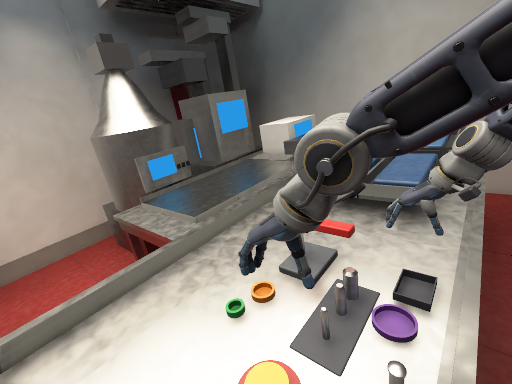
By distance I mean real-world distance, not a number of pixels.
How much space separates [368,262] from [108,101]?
273.6cm

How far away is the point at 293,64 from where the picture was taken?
389.4cm

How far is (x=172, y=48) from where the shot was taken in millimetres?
3992

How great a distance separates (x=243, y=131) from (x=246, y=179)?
1432 millimetres

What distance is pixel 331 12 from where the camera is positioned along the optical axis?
331.4cm

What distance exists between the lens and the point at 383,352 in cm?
56.6

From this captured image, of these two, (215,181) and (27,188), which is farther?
(27,188)

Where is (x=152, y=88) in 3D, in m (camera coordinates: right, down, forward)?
(-1.550, -1.550, 3.817)

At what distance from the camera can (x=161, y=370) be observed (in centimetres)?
61.3

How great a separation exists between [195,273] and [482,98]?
1027 mm

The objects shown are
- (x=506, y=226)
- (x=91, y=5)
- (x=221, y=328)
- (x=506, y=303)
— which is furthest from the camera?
(x=91, y=5)

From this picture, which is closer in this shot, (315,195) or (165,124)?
(315,195)

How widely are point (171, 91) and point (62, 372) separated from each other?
4000mm

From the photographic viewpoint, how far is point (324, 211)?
26.8 cm

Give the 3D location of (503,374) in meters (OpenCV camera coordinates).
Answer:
(1.202, 0.886, 1.238)

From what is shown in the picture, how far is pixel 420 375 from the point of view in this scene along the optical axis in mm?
511

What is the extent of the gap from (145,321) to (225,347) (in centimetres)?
34.2

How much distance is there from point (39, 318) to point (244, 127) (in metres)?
3.14

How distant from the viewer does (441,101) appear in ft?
0.62

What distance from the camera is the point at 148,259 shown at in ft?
3.41

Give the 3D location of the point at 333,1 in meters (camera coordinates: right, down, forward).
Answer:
(0.990, -2.433, 3.255)

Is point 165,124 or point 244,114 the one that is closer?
point 165,124

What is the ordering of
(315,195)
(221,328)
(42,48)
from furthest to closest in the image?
1. (42,48)
2. (221,328)
3. (315,195)
